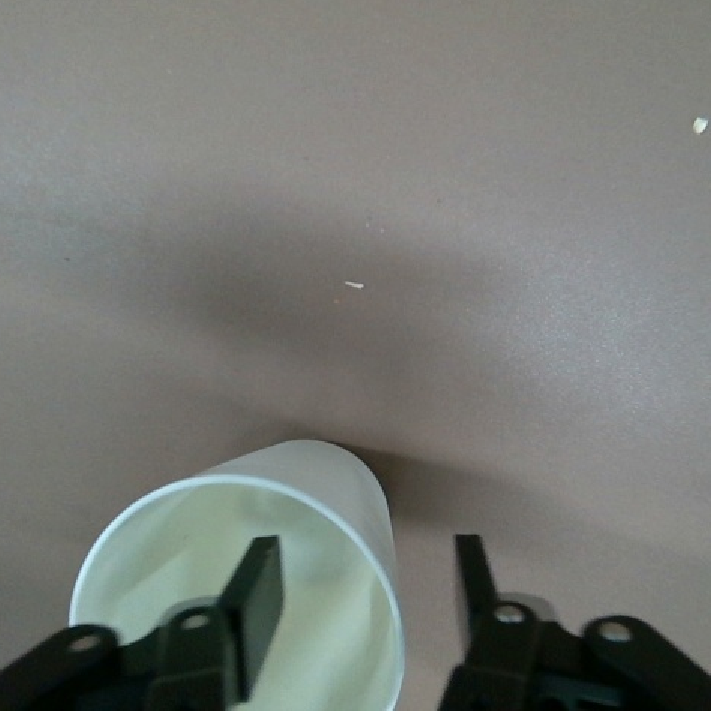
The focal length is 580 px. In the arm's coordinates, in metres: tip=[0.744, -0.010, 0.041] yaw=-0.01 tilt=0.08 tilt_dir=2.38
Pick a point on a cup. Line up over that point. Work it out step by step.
Cup: at (168, 554)
Where the gripper would land: (378, 520)
Offset right in the picture ≈ -0.055 m
Offset up in the picture ≈ 0.004 m
Picture right, in the arm's axes = (cos(yaw), sin(yaw)) = (cos(-0.01), sin(-0.01)) = (1.000, -0.010)
Picture up, in the arm's axes = (-sin(yaw), cos(yaw)) = (0.010, 1.000)
Move = offset right × picture right + offset up × picture up = -0.055 × (1.000, -0.010) + 0.004 × (0.010, 1.000) = (-0.055, 0.005) m
Target = tip + move = (0.744, -0.010) + (-0.055, 0.005) = (0.689, -0.005) m
Length of the move = √((-0.055)² + 0.005²) = 0.055 m
Lined up before moving (within 0.02 m)? 0.055 ≥ 0.02, so no
